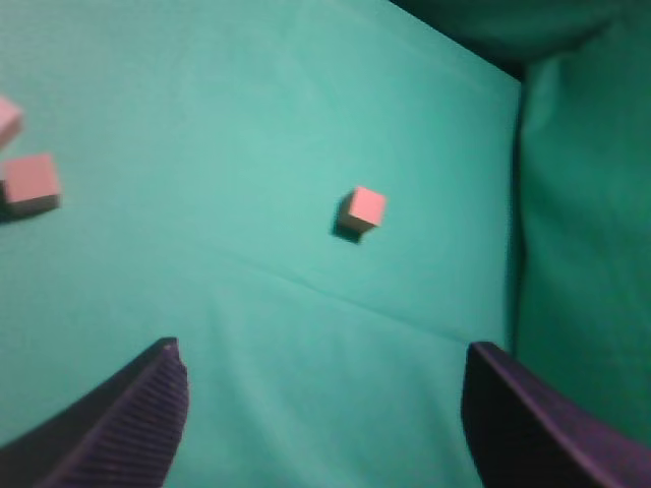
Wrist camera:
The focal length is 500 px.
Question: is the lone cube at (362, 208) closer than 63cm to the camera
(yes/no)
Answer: Yes.

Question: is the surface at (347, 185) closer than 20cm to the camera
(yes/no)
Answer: No.

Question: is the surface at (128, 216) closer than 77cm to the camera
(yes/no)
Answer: Yes.

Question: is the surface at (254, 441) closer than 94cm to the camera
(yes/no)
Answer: Yes.

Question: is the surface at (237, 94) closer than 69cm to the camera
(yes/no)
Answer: Yes.

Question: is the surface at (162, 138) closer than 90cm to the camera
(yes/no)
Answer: Yes.

